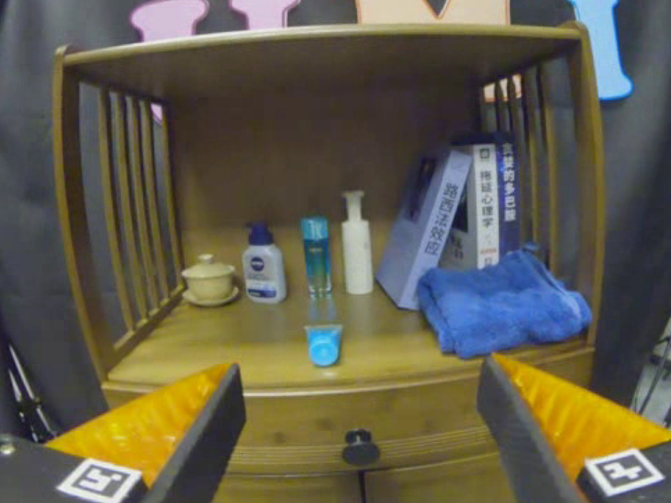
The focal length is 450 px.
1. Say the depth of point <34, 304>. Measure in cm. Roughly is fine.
It's roughly 71 cm from the lens.
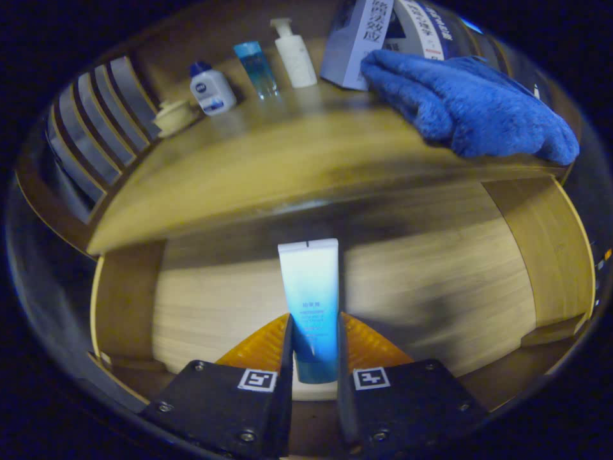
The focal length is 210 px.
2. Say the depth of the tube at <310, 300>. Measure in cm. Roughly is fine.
It's roughly 13 cm from the lens.
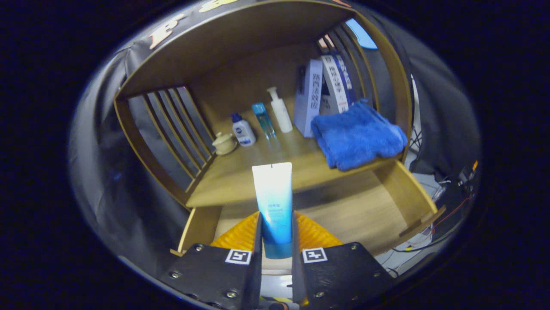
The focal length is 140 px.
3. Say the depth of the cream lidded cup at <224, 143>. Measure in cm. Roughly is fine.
It's roughly 46 cm from the lens.
